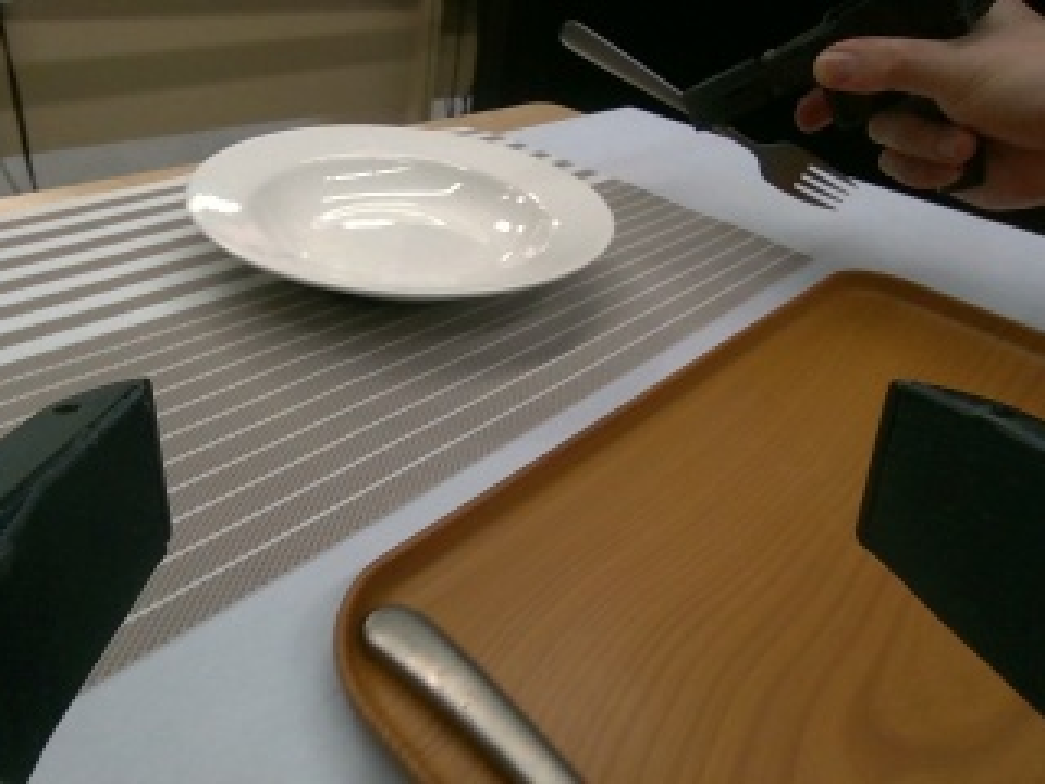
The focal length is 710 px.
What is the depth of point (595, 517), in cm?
23.3
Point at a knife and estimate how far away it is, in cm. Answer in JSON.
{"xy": [406, 638], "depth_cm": 18.2}
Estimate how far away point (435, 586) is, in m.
0.206
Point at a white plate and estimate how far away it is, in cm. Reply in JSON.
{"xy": [377, 210], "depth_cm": 41.0}
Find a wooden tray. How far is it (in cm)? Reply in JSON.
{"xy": [654, 583], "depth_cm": 21.4}
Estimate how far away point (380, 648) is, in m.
0.181
